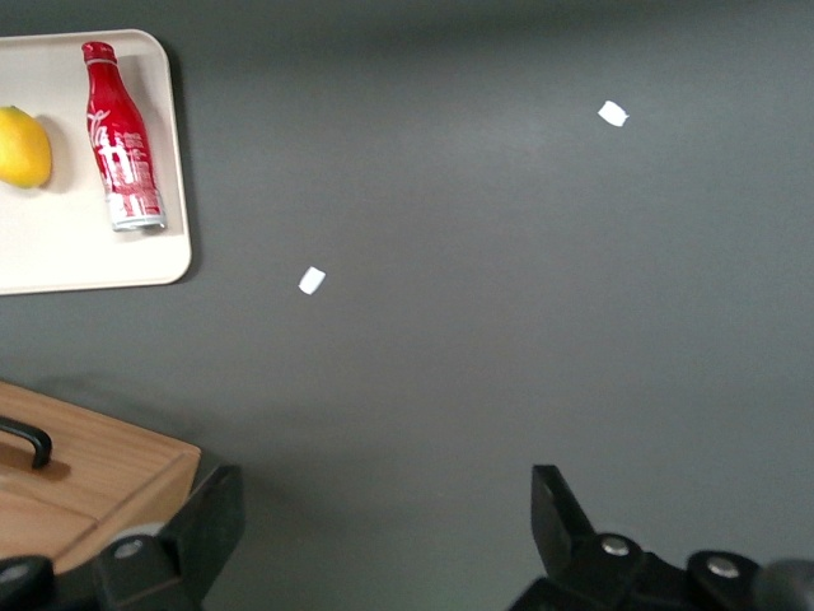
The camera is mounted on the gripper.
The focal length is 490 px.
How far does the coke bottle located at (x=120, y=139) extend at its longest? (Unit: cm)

18.8 centimetres

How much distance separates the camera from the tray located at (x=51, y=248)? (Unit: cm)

54.5 centimetres

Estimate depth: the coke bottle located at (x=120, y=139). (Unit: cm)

49.6 centimetres

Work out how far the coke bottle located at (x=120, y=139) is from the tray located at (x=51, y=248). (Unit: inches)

6.2 inches

